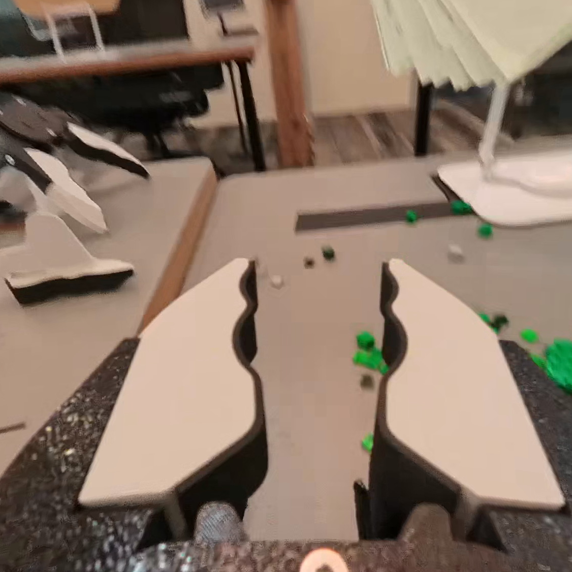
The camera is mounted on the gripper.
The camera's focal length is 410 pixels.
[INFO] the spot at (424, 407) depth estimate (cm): 7.4
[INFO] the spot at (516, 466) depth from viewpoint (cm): 6.3
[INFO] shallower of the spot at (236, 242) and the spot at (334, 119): spot at (236, 242)
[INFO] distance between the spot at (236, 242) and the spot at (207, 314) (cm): 31.7
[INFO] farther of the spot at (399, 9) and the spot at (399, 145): spot at (399, 145)
